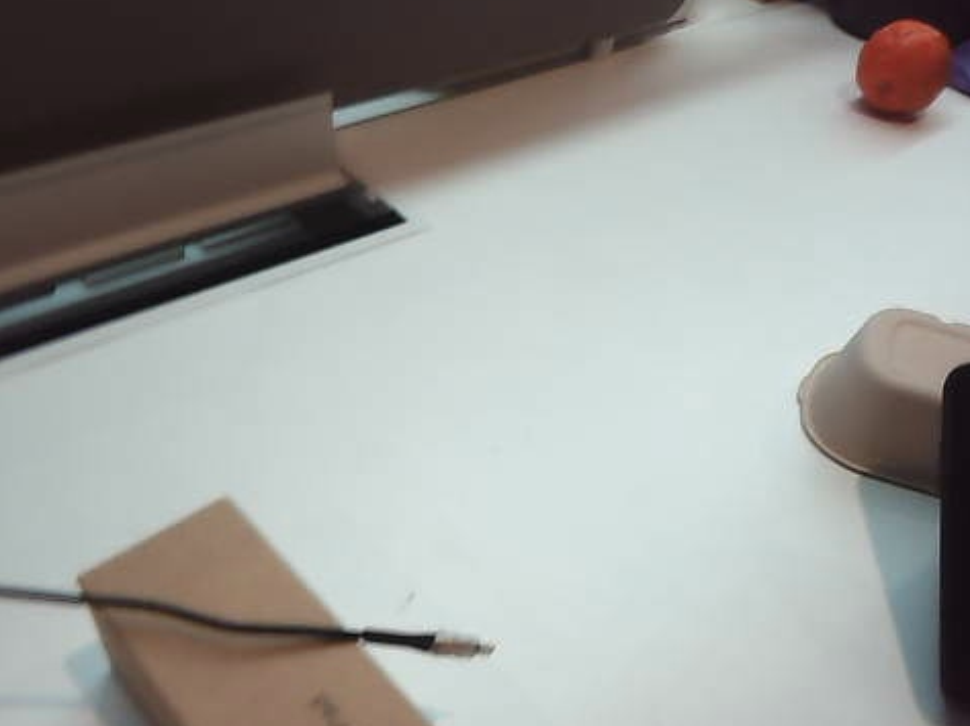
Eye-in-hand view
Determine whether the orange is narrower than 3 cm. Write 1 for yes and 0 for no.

0

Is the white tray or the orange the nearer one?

The white tray

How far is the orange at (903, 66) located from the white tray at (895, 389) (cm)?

45.0 cm

